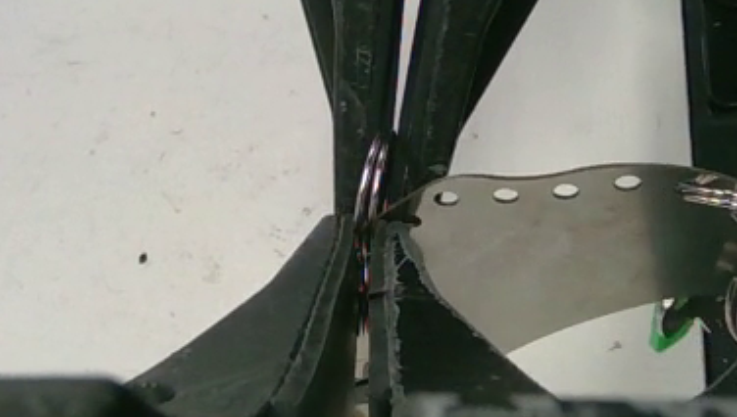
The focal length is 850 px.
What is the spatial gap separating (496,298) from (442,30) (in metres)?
0.049

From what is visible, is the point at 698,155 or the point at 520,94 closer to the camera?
the point at 698,155

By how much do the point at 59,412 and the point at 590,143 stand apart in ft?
1.485

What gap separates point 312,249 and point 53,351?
387 mm

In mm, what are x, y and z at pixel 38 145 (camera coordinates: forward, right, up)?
(577, -223, 43)

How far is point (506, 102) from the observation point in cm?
49.8

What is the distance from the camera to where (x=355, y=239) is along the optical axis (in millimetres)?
141

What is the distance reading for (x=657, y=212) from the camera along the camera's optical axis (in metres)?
0.146

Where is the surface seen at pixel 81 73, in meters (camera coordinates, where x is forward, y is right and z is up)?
(0.617, -0.208, 0.099)

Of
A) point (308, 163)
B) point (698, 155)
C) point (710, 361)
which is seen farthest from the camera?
point (308, 163)

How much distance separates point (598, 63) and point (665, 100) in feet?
0.162

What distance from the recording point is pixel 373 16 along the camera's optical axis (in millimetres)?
142

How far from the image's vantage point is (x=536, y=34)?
0.526 m

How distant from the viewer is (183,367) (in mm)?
85

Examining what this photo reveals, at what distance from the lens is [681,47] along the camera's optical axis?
0.492 m

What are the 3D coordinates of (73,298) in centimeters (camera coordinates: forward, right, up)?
(49.0, -16.6, -5.0)

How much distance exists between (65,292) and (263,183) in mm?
128

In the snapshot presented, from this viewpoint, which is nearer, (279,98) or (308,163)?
(308,163)

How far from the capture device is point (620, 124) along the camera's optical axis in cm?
46.8

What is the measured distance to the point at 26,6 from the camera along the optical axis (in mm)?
690

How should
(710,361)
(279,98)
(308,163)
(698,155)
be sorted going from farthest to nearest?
(279,98), (308,163), (698,155), (710,361)

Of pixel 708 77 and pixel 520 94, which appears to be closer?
pixel 708 77

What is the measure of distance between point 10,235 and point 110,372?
0.450 feet
